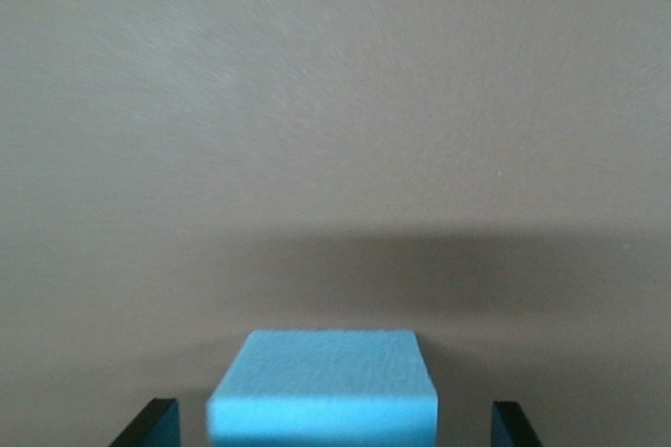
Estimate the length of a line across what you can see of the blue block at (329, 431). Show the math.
True size ≈ 5.9 cm
Opposite edges: (208, 431), (435, 431)
Apparent size = 435 − 208 = 227 px
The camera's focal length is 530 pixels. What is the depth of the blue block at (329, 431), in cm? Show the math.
Depth = focal length × true size / apparent size = 530 × 5.9 / 227 = 13.8 cm
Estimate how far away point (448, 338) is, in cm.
19.7
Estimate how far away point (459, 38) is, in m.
0.188
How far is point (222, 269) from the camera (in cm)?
19.4
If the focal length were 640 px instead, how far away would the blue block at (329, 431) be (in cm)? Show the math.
Depth = focal length × true size / apparent size = 640 × 5.9 / 227 = 16.6 cm
